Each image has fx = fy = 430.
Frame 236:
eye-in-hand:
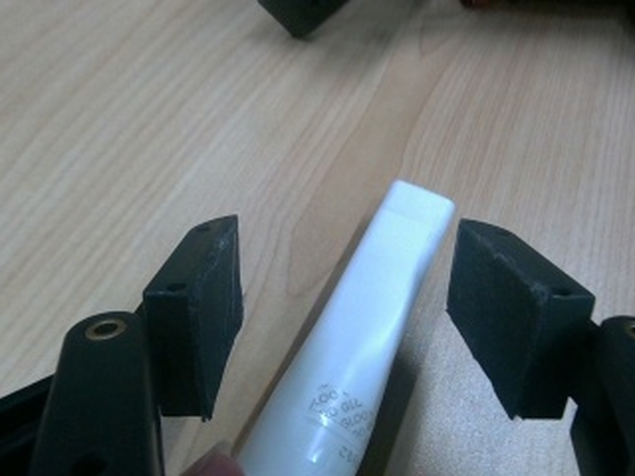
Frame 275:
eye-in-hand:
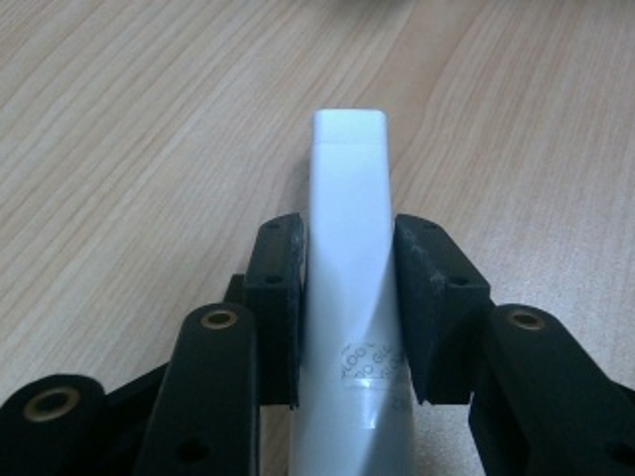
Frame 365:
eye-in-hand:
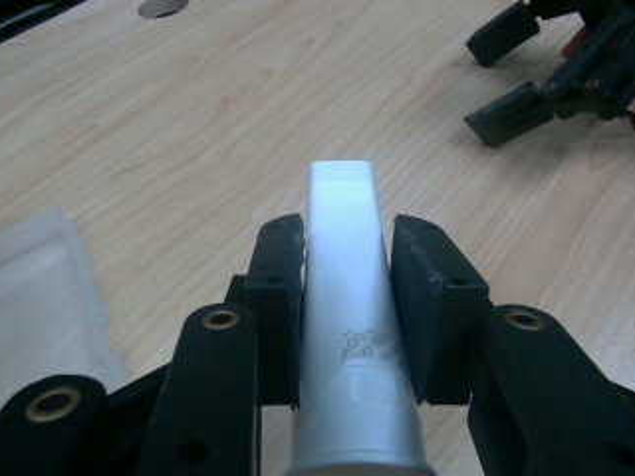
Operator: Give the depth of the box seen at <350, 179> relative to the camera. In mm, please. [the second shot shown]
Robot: Depth: 100 mm.
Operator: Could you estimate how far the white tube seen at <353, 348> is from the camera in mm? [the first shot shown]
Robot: The depth is 99 mm.
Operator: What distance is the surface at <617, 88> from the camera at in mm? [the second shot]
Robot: The surface at <617, 88> sits about 146 mm away.
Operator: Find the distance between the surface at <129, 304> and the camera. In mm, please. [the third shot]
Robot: It's roughly 212 mm from the lens.
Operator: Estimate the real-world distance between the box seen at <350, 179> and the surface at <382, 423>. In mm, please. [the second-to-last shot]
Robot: I get 52 mm.
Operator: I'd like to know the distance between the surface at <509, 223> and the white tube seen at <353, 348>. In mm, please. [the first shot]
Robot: 77 mm or so.
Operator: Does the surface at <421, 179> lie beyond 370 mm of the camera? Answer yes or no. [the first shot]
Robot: No.
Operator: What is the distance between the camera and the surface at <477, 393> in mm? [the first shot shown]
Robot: The depth is 115 mm.
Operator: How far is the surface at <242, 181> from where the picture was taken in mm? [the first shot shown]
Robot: Maybe 149 mm.
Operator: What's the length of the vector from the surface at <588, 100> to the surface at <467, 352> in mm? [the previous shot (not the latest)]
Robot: 114 mm
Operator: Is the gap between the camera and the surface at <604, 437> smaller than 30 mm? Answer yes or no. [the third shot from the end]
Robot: No.
